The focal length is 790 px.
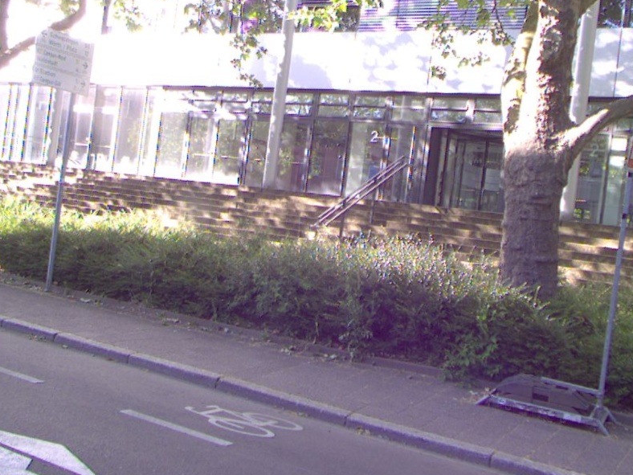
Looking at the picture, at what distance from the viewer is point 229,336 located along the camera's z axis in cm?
959

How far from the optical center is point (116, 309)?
416 inches

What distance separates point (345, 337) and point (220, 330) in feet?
5.62

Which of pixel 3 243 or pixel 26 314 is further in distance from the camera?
pixel 3 243

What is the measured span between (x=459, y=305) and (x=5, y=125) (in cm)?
2763

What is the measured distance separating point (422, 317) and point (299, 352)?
1.49 meters

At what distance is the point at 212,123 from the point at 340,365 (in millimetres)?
23769

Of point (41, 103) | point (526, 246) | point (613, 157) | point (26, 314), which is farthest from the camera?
point (41, 103)

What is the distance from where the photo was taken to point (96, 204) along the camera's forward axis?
20.5m

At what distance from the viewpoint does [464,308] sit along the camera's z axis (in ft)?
28.3

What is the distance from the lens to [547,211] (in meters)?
8.66

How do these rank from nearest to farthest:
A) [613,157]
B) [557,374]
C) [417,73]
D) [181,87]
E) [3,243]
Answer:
[557,374], [3,243], [613,157], [417,73], [181,87]

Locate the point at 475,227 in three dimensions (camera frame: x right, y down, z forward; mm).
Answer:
(3314, -211, 16799)

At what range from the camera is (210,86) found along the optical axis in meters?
26.3

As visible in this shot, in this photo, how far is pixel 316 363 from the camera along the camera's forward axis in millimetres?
8625

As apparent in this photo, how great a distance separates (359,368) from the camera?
8589mm

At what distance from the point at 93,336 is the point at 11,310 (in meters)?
1.56

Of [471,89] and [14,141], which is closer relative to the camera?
[471,89]

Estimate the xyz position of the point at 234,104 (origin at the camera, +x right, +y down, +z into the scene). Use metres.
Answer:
(-3.24, -5.04, 30.90)

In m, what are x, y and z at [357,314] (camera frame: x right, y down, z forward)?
(0.43, 0.81, 8.72)

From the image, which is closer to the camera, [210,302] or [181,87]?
[210,302]

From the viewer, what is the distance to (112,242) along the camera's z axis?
11695mm

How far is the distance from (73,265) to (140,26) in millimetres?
6394
